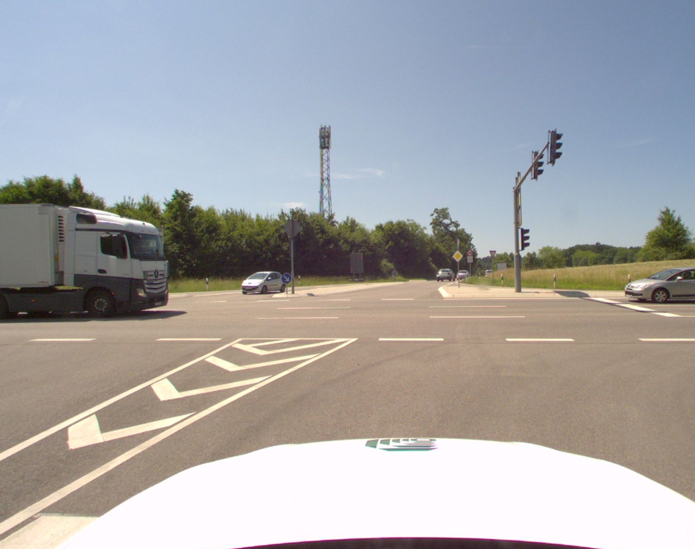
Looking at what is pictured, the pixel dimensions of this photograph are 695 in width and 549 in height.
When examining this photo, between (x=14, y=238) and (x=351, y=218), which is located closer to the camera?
(x=14, y=238)

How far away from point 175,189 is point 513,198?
46.2 m

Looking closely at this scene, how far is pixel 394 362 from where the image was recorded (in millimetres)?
7501

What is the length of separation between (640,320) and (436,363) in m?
8.46

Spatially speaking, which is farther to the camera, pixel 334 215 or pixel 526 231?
pixel 334 215

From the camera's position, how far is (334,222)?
70.5 m

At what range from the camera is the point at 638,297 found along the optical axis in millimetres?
17043

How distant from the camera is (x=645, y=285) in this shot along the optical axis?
16736mm

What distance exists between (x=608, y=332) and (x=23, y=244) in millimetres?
18849

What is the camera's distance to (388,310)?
53.7ft

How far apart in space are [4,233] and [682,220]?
87.7m

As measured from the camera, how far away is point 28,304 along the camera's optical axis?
16640 millimetres

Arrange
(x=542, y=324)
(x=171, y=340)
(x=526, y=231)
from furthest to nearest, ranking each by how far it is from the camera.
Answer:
(x=526, y=231), (x=542, y=324), (x=171, y=340)

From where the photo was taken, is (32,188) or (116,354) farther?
(32,188)

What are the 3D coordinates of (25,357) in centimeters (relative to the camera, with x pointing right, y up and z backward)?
(-615, -158, -920)

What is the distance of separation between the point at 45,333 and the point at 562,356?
13065mm

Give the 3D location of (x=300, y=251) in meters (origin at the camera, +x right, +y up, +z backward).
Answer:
(-5.99, 3.12, -60.21)

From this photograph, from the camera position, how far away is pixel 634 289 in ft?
56.2

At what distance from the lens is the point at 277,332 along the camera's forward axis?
11.5m

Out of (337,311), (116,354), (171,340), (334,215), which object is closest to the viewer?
(116,354)

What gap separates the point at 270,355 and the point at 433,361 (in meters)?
3.12

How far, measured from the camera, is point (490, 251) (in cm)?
3664

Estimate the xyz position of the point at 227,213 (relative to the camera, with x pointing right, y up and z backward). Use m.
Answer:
(-16.47, 8.58, -63.83)
